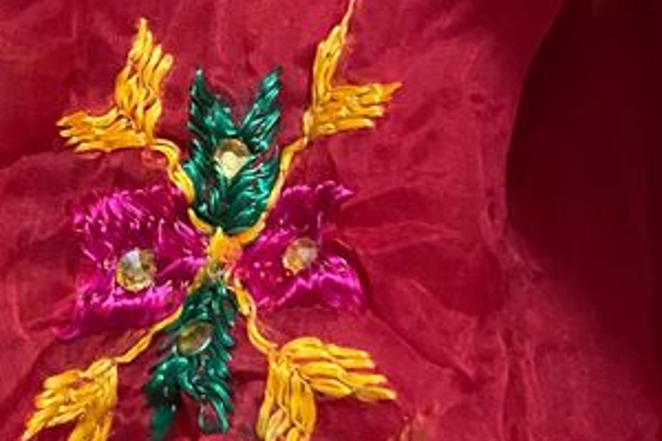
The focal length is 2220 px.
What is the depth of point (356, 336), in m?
0.305
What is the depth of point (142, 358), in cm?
30.2
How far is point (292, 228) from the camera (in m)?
0.308
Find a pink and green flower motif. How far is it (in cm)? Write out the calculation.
Pixel: (215, 259)
Edge pixels: (162, 439), (347, 12)
Size in the image = √((347 − 162)² + (439 − 12)²) = 465 px
Physical size ≈ 6.4 cm
Depth = focal length × physical size ÷ size in the image = 2220 × 6.4 ÷ 465 = 30.6 cm
